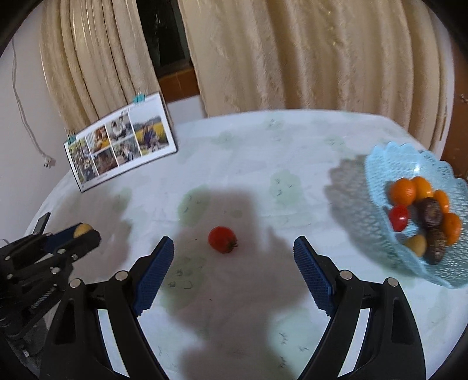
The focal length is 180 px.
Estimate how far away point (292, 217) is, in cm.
19.2
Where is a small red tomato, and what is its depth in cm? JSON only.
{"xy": [221, 238], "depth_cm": 16.7}
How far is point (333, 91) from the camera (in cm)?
49.5
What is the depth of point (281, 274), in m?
0.146
